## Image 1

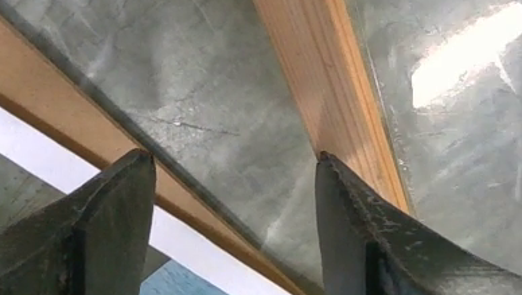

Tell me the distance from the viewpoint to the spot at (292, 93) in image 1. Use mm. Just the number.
162
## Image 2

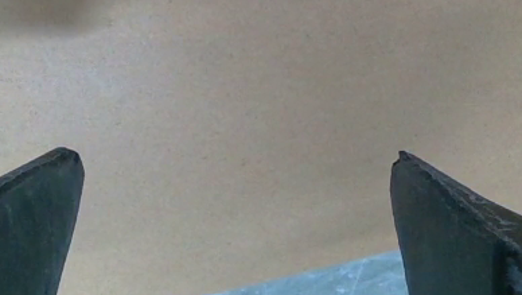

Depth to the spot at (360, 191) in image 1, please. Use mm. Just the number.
113
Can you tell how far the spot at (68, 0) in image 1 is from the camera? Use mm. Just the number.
141
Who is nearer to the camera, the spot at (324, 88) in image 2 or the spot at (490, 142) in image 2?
spot at (324, 88) in image 2
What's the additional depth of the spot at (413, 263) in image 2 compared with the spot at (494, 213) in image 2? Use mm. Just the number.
26
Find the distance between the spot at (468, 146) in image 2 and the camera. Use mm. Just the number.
248
